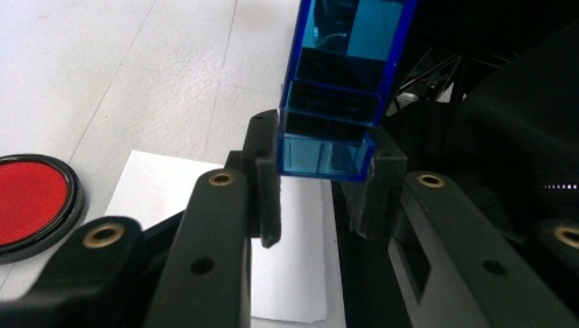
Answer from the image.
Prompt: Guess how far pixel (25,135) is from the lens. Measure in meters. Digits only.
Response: 0.213

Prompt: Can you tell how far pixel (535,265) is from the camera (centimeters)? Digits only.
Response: 6.4

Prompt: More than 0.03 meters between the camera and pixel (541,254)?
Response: Yep

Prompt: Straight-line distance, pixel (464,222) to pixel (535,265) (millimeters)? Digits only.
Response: 18

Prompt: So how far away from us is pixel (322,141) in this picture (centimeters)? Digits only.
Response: 9.2

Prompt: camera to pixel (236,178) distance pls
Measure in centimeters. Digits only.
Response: 8.0

